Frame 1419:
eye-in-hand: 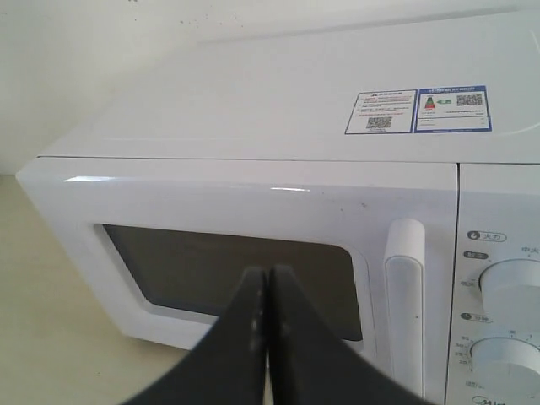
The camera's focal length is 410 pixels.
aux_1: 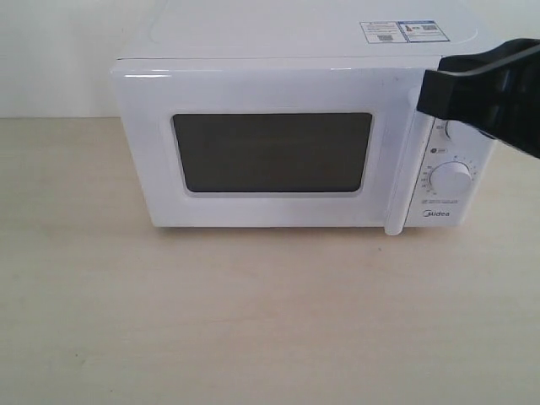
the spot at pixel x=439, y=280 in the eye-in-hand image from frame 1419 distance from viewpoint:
26.7 cm
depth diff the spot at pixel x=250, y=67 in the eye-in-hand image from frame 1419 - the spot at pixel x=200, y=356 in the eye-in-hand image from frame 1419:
38.6 cm
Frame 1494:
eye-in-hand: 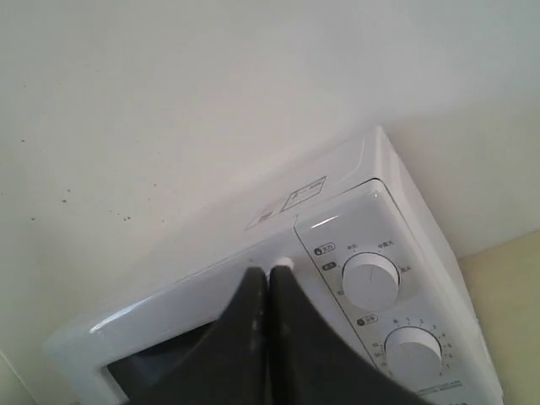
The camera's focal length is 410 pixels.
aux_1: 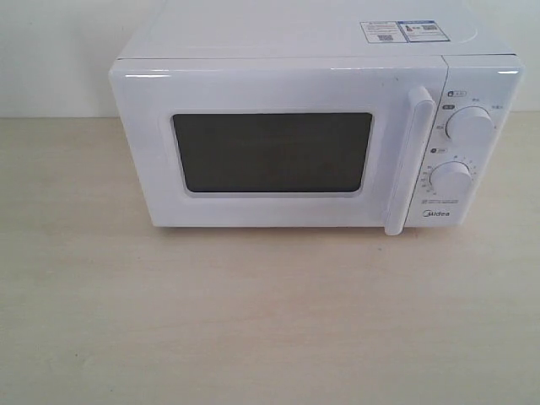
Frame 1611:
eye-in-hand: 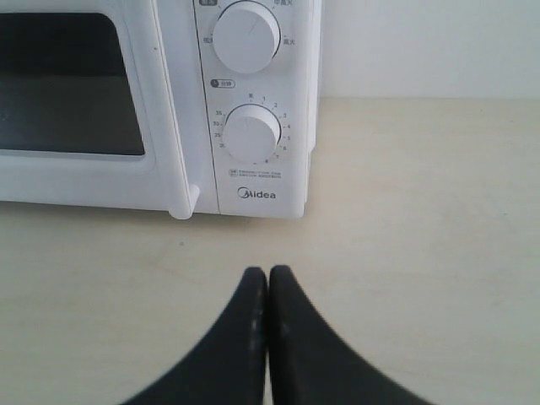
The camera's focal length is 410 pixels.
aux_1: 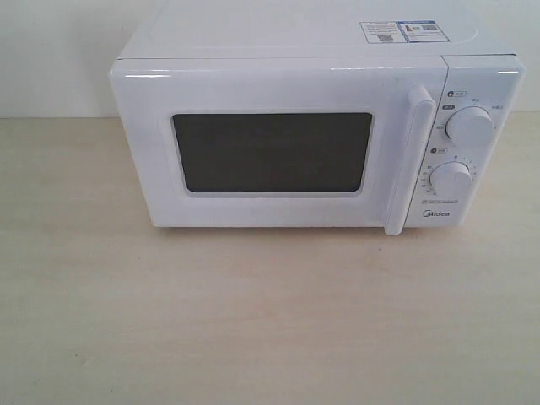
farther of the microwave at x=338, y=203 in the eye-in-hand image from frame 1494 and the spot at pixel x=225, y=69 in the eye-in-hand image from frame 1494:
the spot at pixel x=225, y=69 in the eye-in-hand image from frame 1494
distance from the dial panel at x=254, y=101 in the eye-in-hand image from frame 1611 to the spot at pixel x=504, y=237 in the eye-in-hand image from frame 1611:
25.2 cm
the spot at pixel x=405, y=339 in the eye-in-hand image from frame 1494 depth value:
33.9 cm
